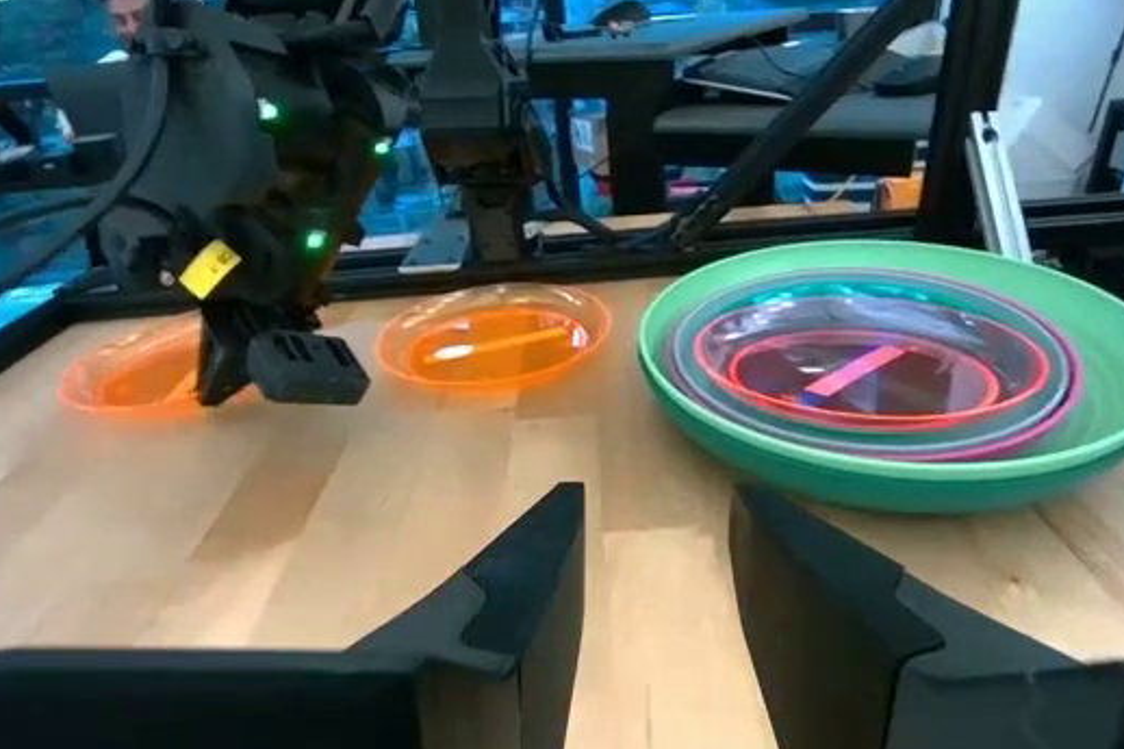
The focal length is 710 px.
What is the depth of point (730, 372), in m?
0.360
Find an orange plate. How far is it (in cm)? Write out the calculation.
Pixel: (489, 337)
Edge pixels: (378, 347), (609, 327)
Apparent span = √((609 - 378)² + (347 - 327)²) = 232 px
Real span ≈ 15.7 cm
Depth = focal length × real span / apparent span = 710 × 15.7 / 232 = 48.0 cm
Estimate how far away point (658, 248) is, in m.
0.565
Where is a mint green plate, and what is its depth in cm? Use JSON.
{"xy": [1120, 344], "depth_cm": 33.3}
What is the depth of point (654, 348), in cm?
38.1
